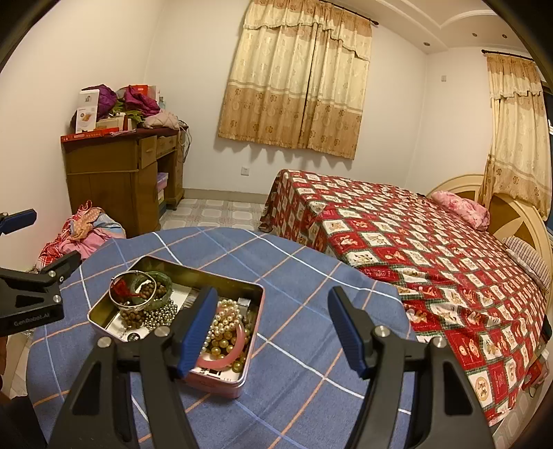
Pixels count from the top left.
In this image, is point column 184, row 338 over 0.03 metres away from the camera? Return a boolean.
true
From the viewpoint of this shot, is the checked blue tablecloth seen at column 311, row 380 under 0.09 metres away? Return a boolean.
false
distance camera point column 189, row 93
Looks like 1.667 metres.
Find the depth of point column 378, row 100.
Estimated at 1.888 metres.
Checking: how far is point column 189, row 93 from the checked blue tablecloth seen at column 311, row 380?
It's about 2.333 metres.
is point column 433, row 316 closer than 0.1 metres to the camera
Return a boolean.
false
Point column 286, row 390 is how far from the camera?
About 0.192 metres from the camera.
